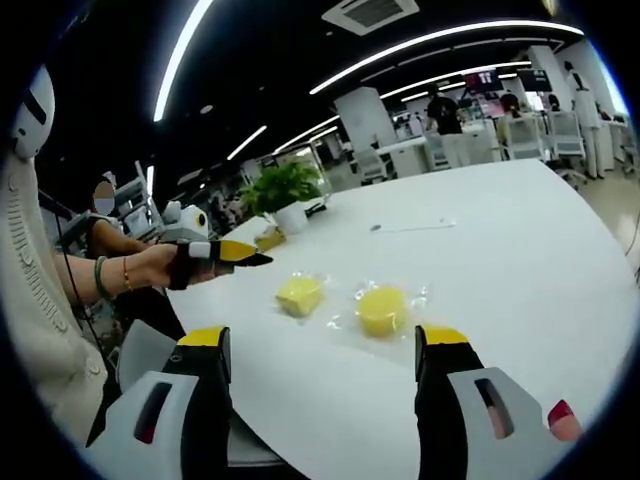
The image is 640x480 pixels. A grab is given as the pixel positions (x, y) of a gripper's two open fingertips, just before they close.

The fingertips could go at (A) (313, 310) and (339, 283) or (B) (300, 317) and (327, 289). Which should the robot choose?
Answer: B

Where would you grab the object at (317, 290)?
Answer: [[288, 313], [326, 292]]

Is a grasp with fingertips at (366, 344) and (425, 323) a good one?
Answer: No

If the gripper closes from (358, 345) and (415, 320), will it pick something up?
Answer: No

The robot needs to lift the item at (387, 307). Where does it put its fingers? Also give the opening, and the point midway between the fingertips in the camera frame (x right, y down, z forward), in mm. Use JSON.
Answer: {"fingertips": [[357, 324], [410, 304]], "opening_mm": 90, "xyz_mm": [99, 124, 308]}

